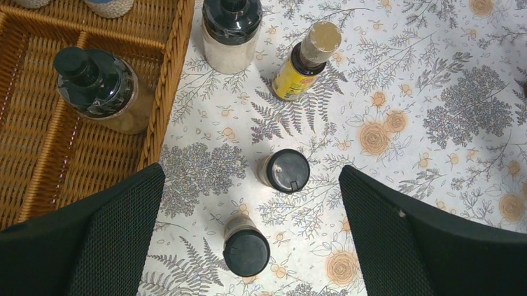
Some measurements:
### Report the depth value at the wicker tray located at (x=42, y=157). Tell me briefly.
0.293 meters.

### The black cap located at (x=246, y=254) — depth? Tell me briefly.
0.262 meters, roughly.

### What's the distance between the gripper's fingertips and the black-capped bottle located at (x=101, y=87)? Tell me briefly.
The black-capped bottle located at (x=101, y=87) is 0.170 meters away.

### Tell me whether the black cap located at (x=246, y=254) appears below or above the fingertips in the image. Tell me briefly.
In the image, the black cap located at (x=246, y=254) is below the fingertips.

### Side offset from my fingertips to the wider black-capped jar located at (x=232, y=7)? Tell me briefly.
Should be 0.021 meters to the left.

